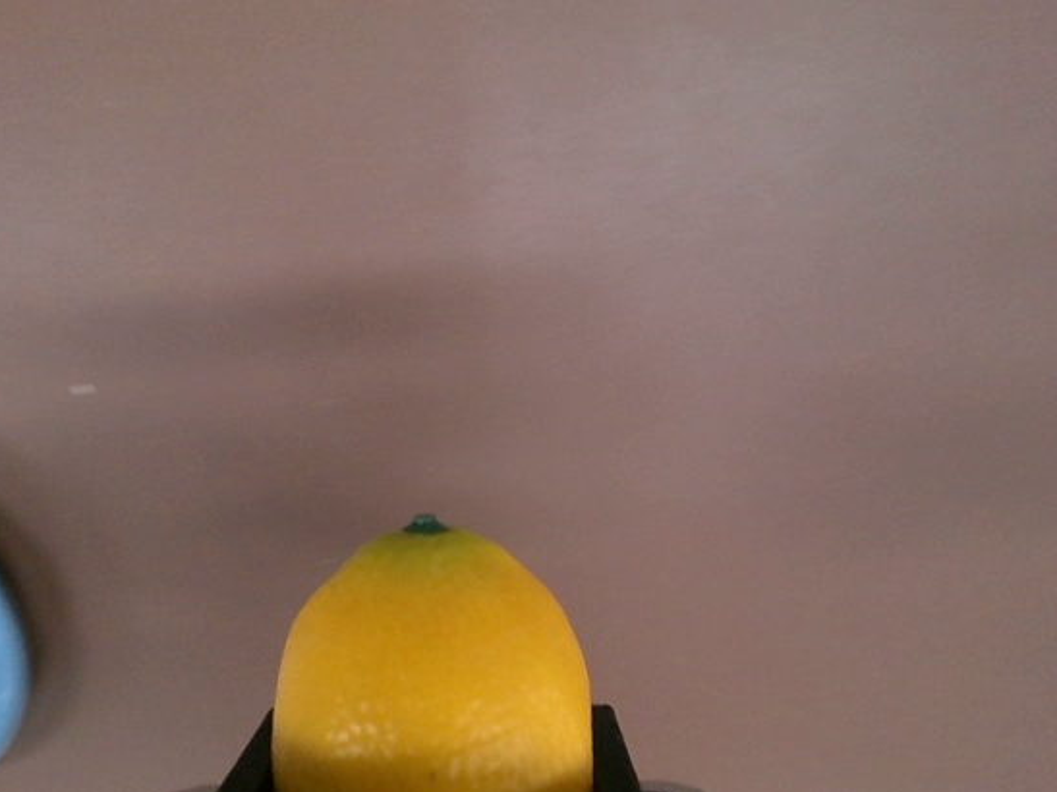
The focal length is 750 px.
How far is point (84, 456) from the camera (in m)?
0.37
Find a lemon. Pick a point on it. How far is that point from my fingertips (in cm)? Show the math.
Where the fingertips would meet: pixel (440, 738), depth ≈ 16.4 cm
Lemon: pixel (435, 706), depth ≈ 11.0 cm
Ahead = object depth - fingertip depth = 11.0 - 16.4 = -5.4 cm
Right of the fingertips ≈ 0.3 cm
Down from the fingertips ≈ -2.4 cm
Total distance = sqrt(ahead^2 + right^2 + down^2) = sqrt((-5.4)^2 + 0.3^2 + (-2.4)^2) = 5.9 cm
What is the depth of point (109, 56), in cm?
31.1
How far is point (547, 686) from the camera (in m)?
0.12
